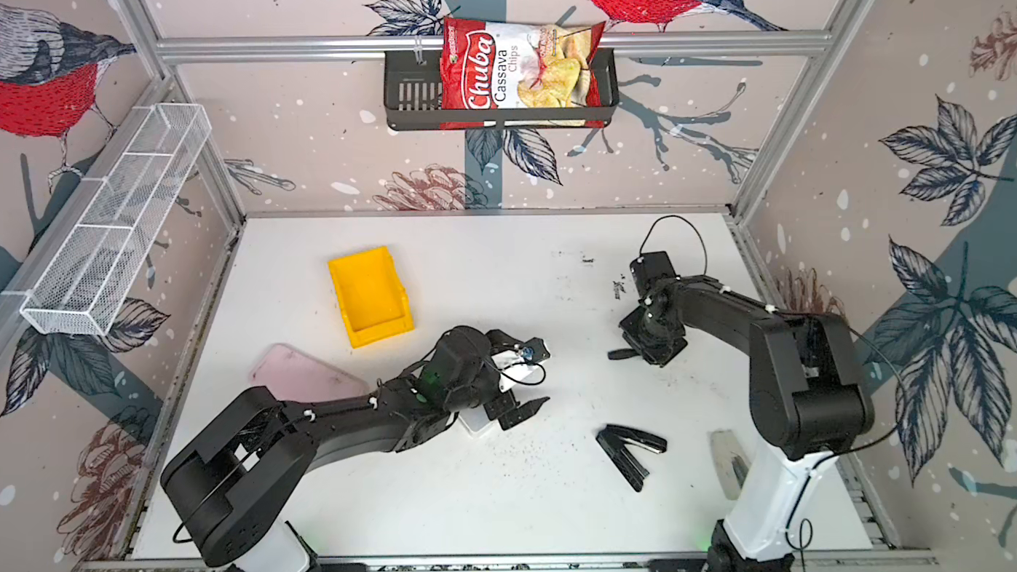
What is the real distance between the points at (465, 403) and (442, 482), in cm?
21.0
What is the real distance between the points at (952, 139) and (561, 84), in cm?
54.4
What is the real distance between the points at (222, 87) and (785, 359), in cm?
102.0
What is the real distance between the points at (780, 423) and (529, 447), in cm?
43.9
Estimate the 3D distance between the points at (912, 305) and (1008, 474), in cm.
24.1
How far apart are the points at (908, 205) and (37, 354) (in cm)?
124.8
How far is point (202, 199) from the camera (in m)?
1.141
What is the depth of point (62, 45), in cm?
76.1
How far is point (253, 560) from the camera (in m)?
0.543
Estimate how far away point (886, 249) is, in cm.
83.1
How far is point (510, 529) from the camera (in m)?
0.814
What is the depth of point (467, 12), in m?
0.938
